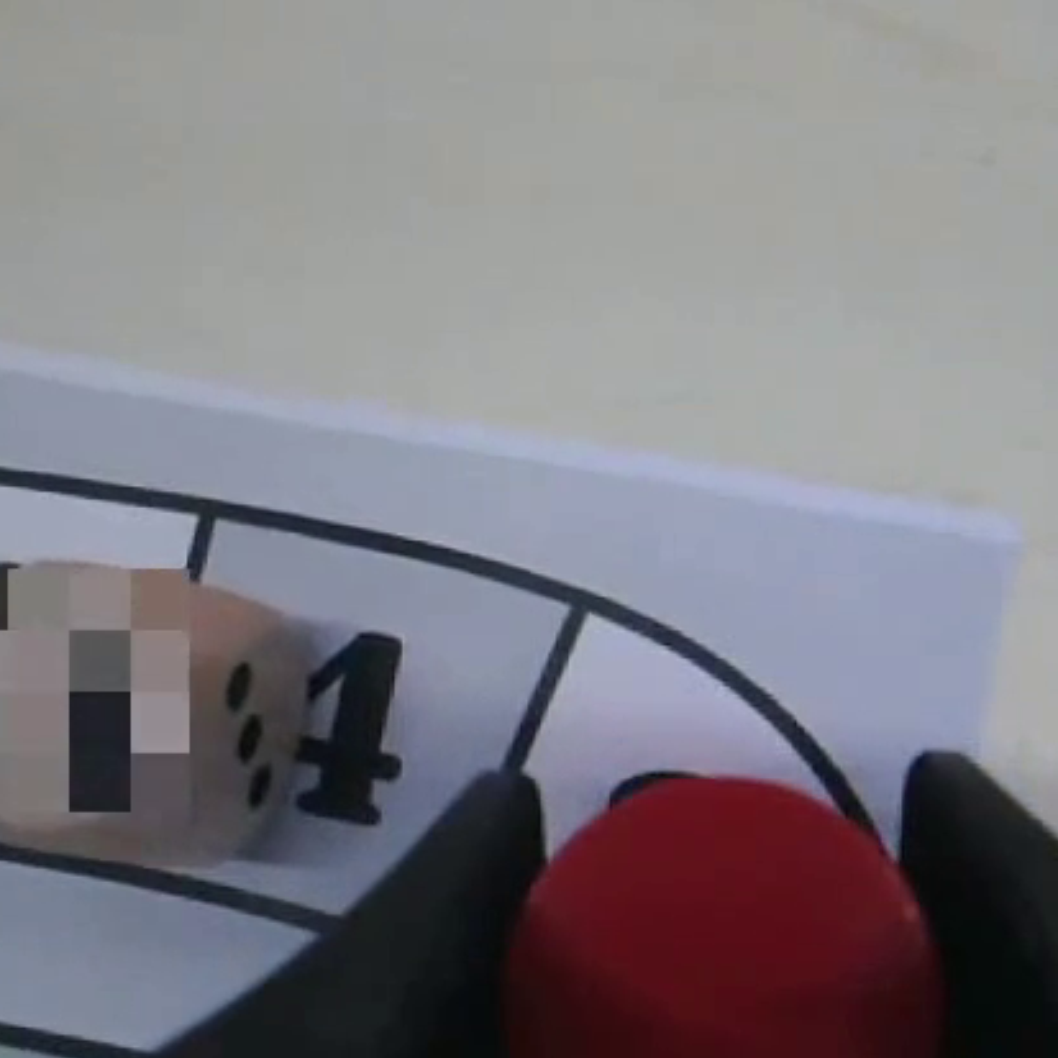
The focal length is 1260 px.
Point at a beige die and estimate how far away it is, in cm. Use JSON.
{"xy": [119, 705], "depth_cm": 12.9}
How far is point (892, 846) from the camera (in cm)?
15.0
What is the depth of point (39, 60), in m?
0.178
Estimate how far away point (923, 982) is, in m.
0.097
